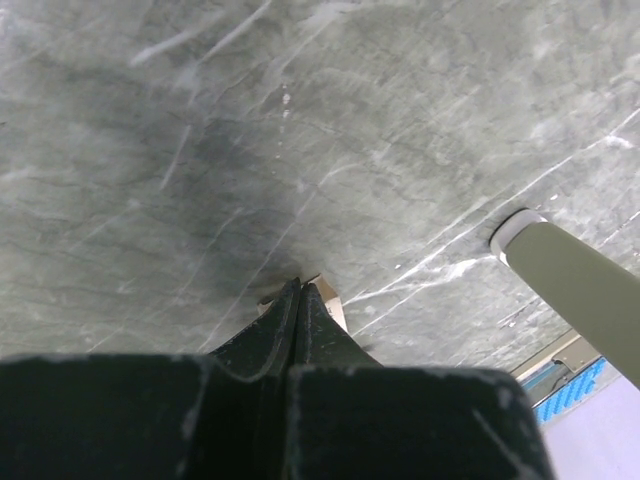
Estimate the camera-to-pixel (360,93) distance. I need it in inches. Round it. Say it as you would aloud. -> Five inches.
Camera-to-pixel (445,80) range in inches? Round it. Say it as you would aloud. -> Five inches.
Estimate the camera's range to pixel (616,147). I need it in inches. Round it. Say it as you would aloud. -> Eight inches.
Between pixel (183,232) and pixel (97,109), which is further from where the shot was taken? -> Pixel (183,232).
